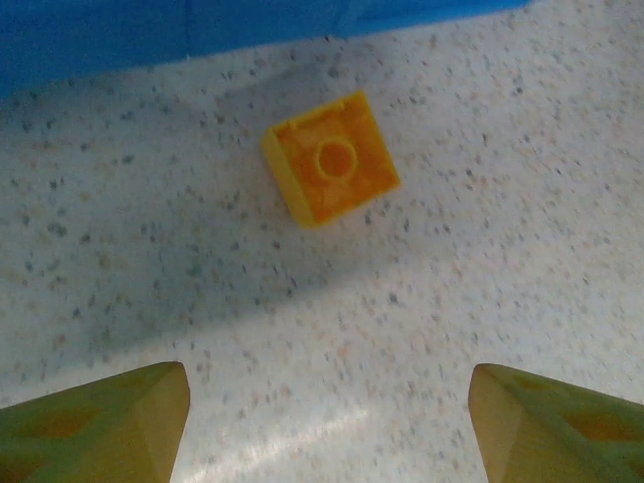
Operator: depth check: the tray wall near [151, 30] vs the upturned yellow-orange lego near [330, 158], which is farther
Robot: The upturned yellow-orange lego.
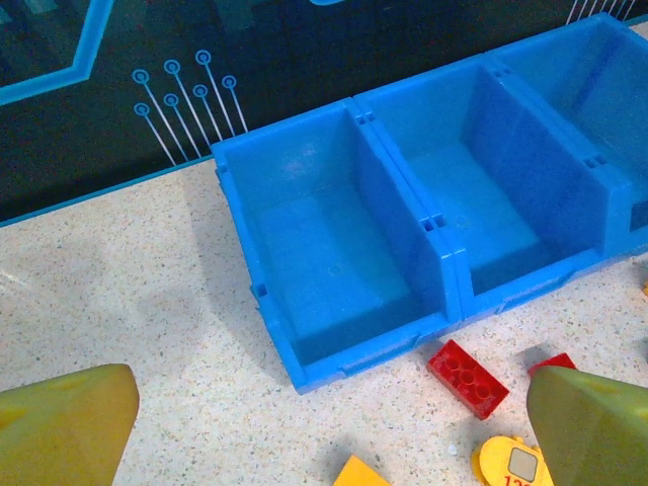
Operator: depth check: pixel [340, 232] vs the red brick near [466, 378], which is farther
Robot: Pixel [340, 232].
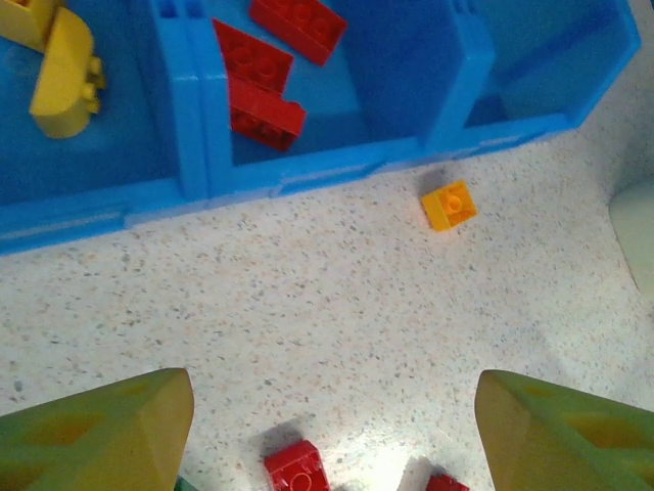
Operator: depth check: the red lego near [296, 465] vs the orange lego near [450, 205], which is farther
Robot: The orange lego.
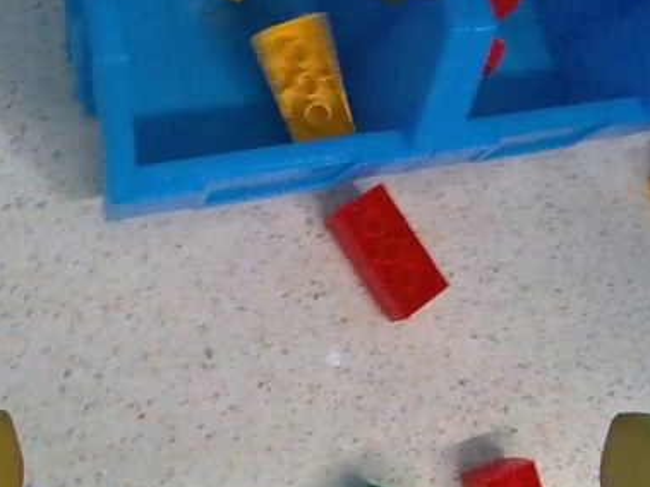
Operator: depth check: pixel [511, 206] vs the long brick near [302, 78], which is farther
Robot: Pixel [511, 206].
